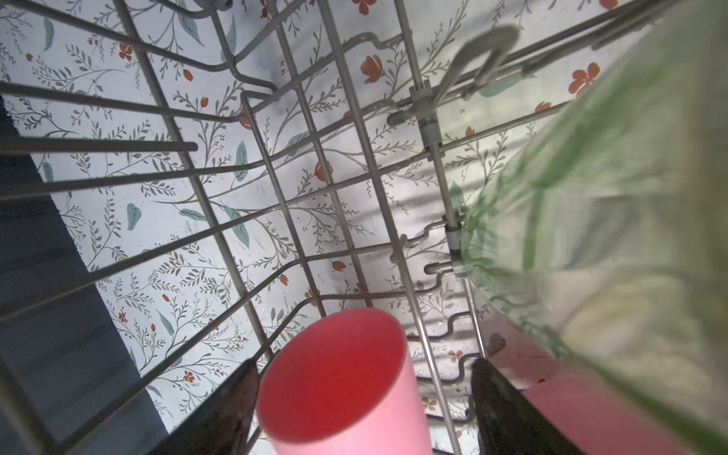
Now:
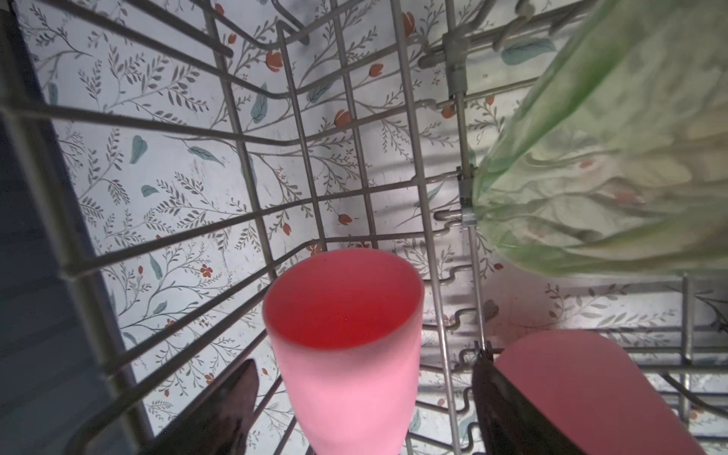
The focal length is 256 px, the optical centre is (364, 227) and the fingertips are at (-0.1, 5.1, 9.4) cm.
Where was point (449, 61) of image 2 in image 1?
[419, 117]
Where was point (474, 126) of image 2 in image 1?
[457, 162]
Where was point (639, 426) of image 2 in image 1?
out of view
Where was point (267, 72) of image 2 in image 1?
[243, 130]
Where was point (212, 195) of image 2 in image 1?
[208, 254]
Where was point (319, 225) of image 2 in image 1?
[313, 276]
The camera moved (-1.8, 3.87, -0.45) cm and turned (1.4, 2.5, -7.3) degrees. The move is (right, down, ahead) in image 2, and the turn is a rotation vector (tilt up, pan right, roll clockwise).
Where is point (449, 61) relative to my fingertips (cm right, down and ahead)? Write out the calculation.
Same point in image 1: (419, 117)
Lens distortion: small
With the camera's turn undone = (419, 117) rotated by (-1.4, -2.5, 7.3) degrees = (420, 132)
Disparity in y = 132 - 61 = 71 px
Pixels from centre = 132 - 227 = -95 px
Depth = (focal length × move down - pixels from centre × move ahead) / disparity = (256 × 3.87 - (-95) × (-0.45)) / 71 = (990.72 - 42.75) / 71 = 947.97 / 71 = 13.4 cm
Right of the camera ≈ 4.5 cm
Down from the camera ≈ -8.2 cm
From the fingertips = (right, down, depth) - fingertips = (4.5, -8.2, 13.4) - (-0.1, 5.1, 9.4) = (4.6, -13.3, 4.0) cm
Is that point where the fingertips would close? no
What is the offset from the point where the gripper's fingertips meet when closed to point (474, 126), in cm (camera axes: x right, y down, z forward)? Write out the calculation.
Same point in image 1: (457, 162)
Lens distortion: small
With the camera's turn undone = (457, 162) rotated by (-1.4, -2.5, 7.3) degrees = (451, 181)
Disparity in y = 181 - 126 = 55 px
Pixels from centre = 181 - 227 = -46 px
Depth = (focal length × move down - pixels from centre × move ahead) / disparity = (256 × 3.87 - (-46) × (-0.45)) / 55 = (990.72 - 20.7) / 55 = 970.02 / 55 = 17.6 cm
Right of the camera ≈ 7.6 cm
Down from the camera ≈ -6.6 cm
From the fingertips = (right, down, depth) - fingertips = (7.6, -6.6, 17.6) - (-0.1, 5.1, 9.4) = (7.7, -11.7, 8.2) cm
Is that point where the fingertips would close? no
